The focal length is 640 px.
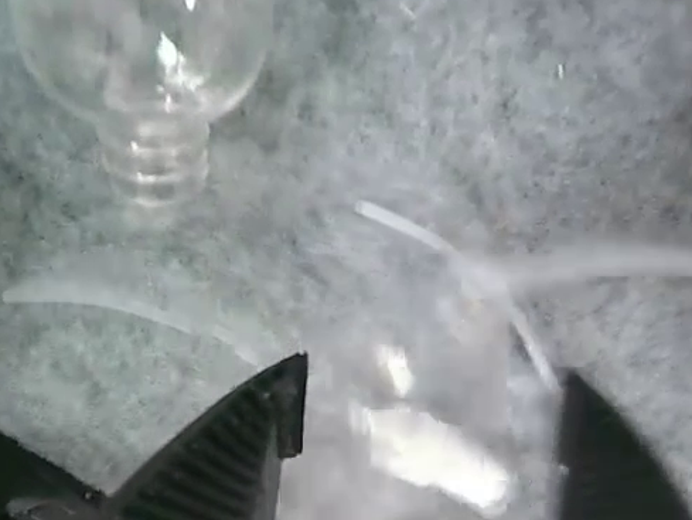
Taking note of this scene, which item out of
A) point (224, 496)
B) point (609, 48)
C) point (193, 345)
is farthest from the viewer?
point (193, 345)

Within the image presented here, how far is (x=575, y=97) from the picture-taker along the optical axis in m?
0.139

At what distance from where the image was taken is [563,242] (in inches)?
6.19

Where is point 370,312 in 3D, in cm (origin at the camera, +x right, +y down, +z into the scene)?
(0.7, 1.4, 17.4)

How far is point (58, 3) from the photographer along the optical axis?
0.453 ft

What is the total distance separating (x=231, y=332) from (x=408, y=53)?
0.090 meters

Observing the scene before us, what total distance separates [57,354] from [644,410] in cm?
17.4

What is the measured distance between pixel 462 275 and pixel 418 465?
7.3 centimetres

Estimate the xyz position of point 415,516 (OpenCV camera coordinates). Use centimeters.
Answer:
(2.4, 8.8, 21.6)

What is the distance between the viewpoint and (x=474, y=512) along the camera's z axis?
213 millimetres

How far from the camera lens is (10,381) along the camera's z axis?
7.87 inches

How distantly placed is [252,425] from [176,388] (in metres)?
0.090

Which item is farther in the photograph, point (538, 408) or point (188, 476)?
point (538, 408)

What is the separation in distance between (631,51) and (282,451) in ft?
0.356

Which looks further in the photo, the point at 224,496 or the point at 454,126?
the point at 454,126

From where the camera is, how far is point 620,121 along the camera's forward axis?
5.55 inches

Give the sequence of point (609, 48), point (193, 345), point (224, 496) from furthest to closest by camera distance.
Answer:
1. point (193, 345)
2. point (609, 48)
3. point (224, 496)

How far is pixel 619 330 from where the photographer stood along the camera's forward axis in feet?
0.555

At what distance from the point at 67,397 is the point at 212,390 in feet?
0.152

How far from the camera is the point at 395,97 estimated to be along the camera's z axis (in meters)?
0.143

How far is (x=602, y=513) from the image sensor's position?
0.088 meters

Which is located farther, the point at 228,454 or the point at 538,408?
the point at 538,408

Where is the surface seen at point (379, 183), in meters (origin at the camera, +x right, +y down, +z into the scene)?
(0.008, -0.018, 0.154)
